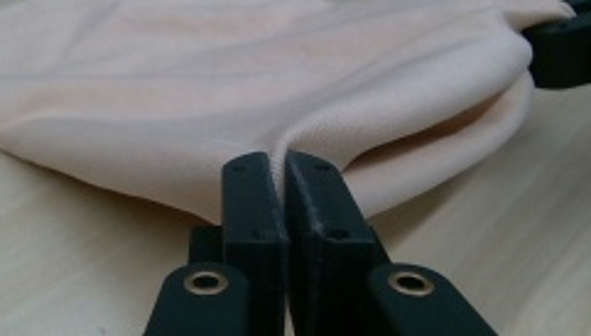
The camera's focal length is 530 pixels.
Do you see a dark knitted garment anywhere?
no
what is distance of the spot at (94, 99) to the camera
(Unit: mm)
207 mm
Can you tell how far the folded peach-pink knit garment at (236, 62) is from the camera? (Unit: mm)
230 mm
